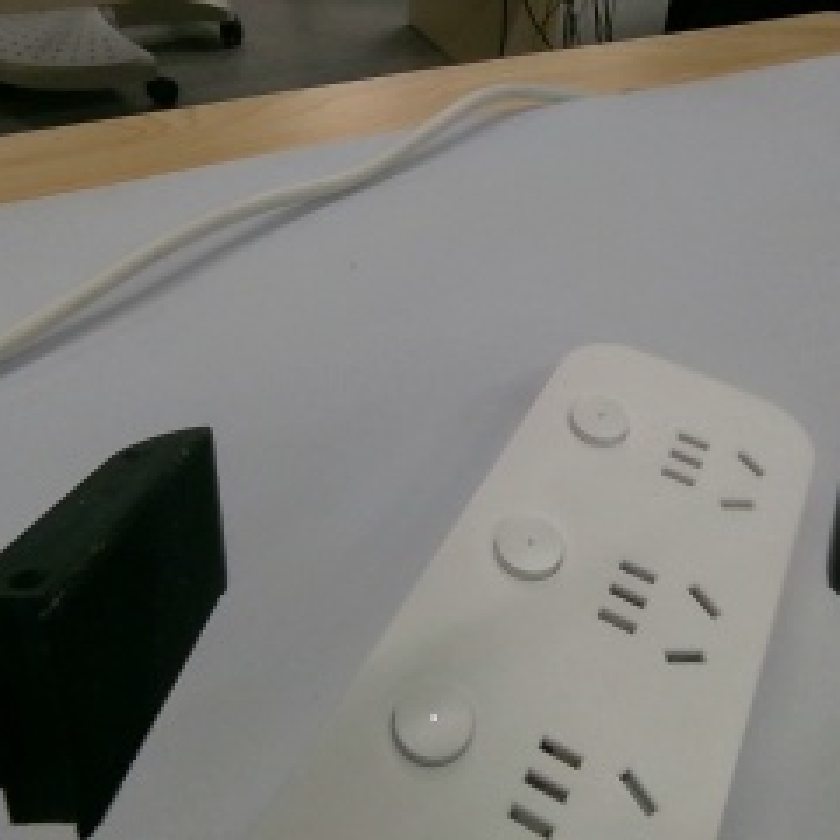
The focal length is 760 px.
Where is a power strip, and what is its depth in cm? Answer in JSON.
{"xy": [579, 596], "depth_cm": 15.3}
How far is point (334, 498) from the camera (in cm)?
20.2
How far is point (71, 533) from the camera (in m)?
0.074
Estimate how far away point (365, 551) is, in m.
0.192
